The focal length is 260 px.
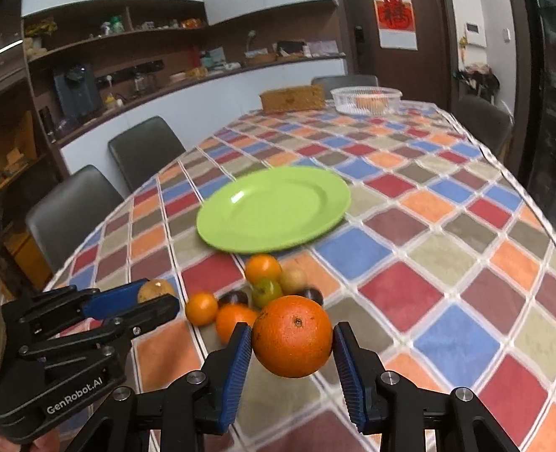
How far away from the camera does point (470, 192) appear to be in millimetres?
337

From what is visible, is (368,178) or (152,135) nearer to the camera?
(368,178)

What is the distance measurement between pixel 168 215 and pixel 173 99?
4.016 feet

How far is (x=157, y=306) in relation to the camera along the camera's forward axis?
14.1 cm

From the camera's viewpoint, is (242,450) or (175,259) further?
(175,259)

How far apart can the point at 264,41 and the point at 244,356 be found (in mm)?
2472

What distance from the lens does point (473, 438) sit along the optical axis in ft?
0.112

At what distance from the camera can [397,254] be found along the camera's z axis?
263 millimetres

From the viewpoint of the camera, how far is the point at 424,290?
8.55 inches

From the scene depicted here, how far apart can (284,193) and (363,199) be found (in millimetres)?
121

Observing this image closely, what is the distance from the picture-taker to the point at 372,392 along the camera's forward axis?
63 millimetres

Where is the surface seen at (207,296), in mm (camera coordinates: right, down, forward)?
(-68, 65, 233)

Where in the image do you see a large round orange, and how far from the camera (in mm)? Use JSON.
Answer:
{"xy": [293, 337], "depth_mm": 104}

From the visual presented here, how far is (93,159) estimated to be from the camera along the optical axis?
89.6 cm

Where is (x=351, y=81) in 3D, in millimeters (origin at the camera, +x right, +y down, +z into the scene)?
(366, -773, 1175)

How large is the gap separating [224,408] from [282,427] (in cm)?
12.3

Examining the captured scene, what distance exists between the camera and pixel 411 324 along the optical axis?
0.631ft

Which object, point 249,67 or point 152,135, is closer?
point 152,135
